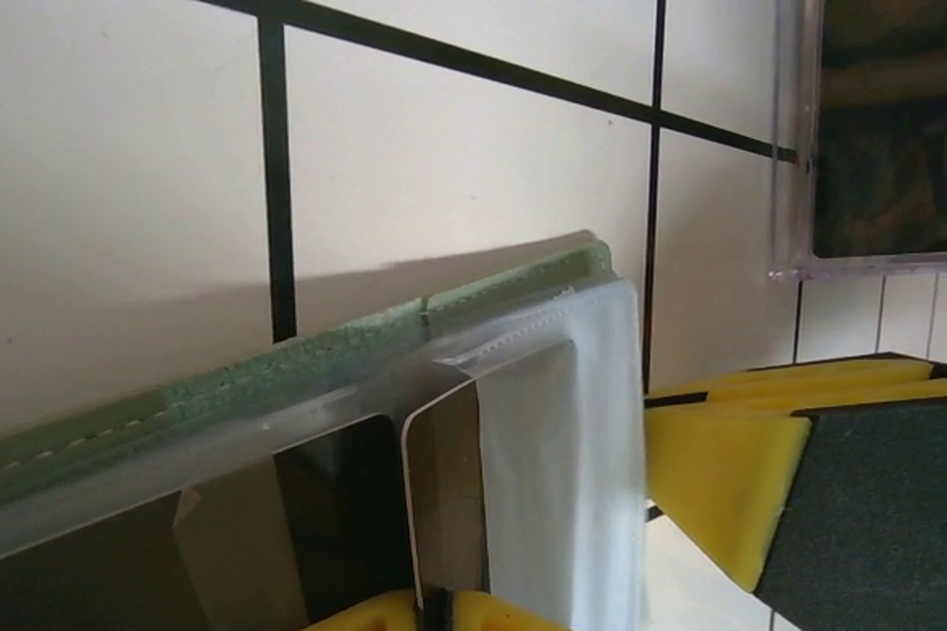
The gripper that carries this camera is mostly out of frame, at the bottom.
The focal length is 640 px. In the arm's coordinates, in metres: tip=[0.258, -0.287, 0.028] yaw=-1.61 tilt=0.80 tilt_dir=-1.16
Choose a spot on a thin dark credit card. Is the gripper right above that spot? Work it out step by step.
Thin dark credit card: at (455, 484)
Where the gripper would land: (378, 592)
Gap right in the picture ≈ 0.011 m
Gap up in the picture ≈ 0.017 m
Picture right, in the arm's axes = (cos(yaw), sin(yaw)) = (cos(-1.61), sin(-1.61)) = (-0.039, -0.999)
Picture up, in the arm's axes = (-sin(yaw), cos(yaw)) = (0.999, -0.039)
Move = gap right × picture right + gap up × picture up = 0.011 × (-0.039, -0.999) + 0.017 × (0.999, -0.039) = (0.017, -0.012) m
Target = tip + move = (0.258, -0.287) + (0.017, -0.012) = (0.275, -0.299) m
Distance to move = √(0.017² + (-0.012)²) = 0.021 m
Lined up (within 0.02 m)? 0.021 ≥ 0.02, so no
